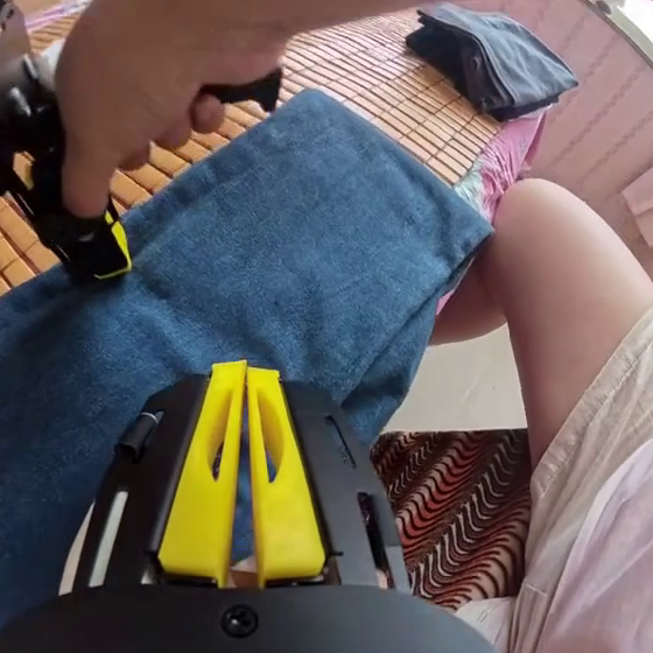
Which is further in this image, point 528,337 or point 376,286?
point 528,337

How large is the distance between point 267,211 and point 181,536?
25.7 centimetres

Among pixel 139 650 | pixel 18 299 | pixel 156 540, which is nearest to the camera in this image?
pixel 139 650

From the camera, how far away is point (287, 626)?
4.0cm

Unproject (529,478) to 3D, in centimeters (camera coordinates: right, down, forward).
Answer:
(23.0, 15.3, 30.3)

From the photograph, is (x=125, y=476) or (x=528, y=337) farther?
(x=528, y=337)

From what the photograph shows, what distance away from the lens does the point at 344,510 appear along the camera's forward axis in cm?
6.9

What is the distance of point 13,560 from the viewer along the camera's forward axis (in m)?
0.113

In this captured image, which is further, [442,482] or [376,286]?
[442,482]

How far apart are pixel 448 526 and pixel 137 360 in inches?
14.98

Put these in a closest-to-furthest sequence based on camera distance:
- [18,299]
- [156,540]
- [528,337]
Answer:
[156,540], [18,299], [528,337]

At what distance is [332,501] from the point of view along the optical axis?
0.071m

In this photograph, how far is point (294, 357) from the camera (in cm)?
22.7

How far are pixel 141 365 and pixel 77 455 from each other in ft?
0.251

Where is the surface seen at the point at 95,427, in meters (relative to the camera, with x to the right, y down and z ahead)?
(-0.148, 0.064, 0.170)

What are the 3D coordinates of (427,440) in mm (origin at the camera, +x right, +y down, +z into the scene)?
(185, 195, 556)

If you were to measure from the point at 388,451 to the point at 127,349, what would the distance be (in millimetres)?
559

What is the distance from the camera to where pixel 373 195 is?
0.308 meters

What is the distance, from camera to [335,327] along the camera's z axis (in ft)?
0.794

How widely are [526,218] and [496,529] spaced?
359 mm

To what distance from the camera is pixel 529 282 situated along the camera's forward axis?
357mm

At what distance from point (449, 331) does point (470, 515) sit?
34.1 cm

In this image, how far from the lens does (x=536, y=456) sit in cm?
28.9
